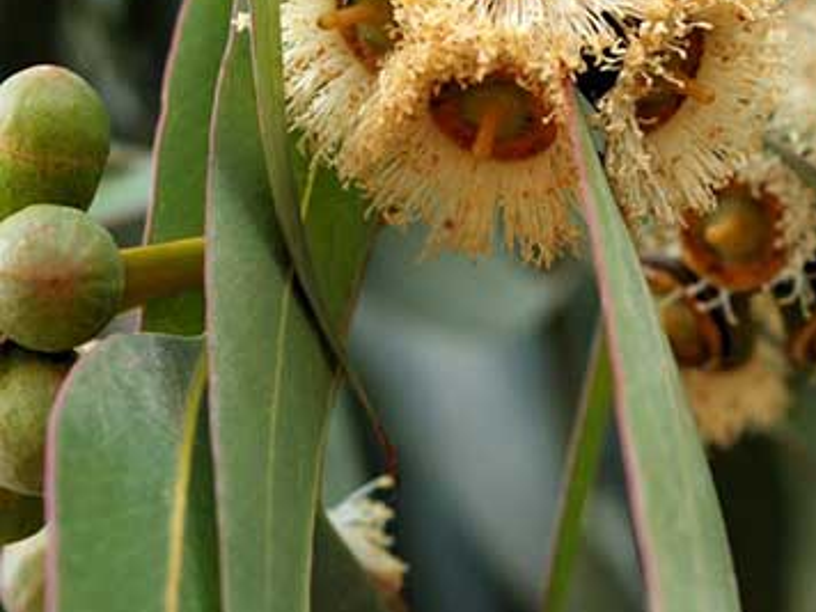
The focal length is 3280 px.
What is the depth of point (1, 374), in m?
0.252
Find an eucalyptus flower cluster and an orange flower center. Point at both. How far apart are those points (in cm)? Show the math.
Eucalyptus flower cluster: pixel (617, 30), depth ≈ 26.2 cm
Orange flower center: pixel (496, 118), depth ≈ 25.9 cm
Offset across the image ≈ 1.2 cm
Depth offset = 26.2 - 25.9 = 0.3 cm
Straight-line distance = √(offset across the image² + depth offset²) = √(1.2² + 0.3²) = 1.2 cm
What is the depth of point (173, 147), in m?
0.271
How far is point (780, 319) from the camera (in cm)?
30.5
